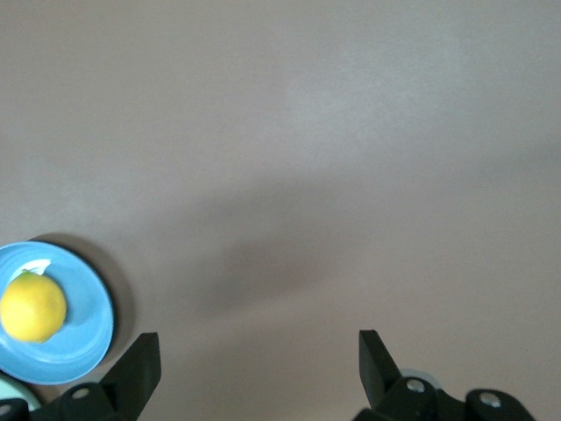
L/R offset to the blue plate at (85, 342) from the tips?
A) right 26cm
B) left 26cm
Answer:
B) left 26cm
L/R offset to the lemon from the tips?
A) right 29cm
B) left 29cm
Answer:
B) left 29cm
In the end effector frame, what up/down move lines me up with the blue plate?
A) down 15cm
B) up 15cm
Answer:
A) down 15cm
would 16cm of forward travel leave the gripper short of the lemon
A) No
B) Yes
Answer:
B) Yes
